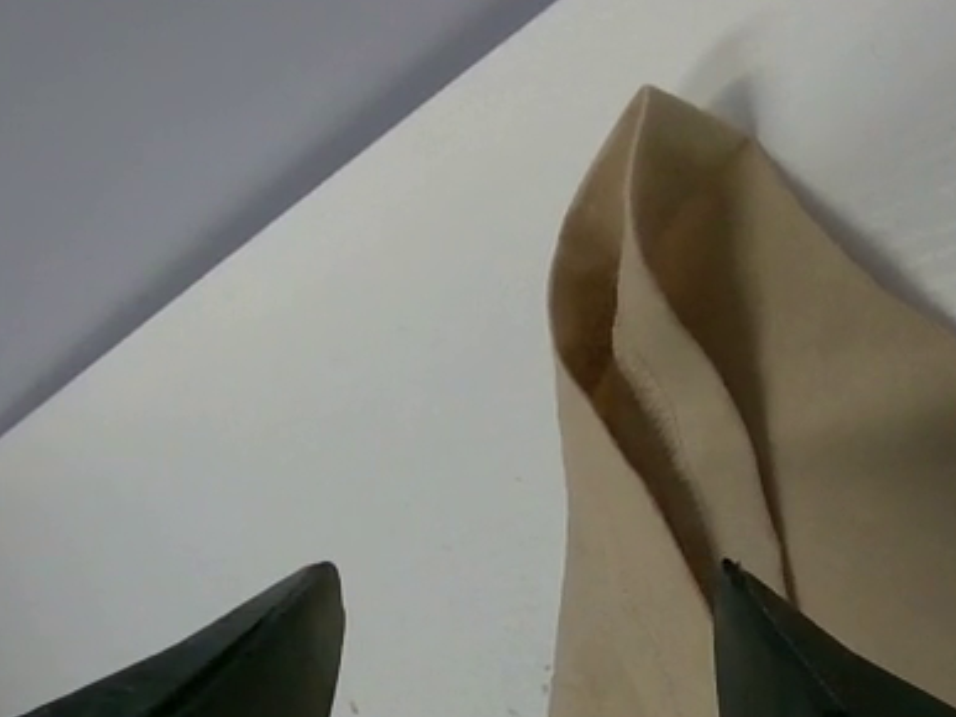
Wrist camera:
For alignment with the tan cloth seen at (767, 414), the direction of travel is right.
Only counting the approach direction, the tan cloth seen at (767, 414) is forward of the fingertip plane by 4.2 cm.
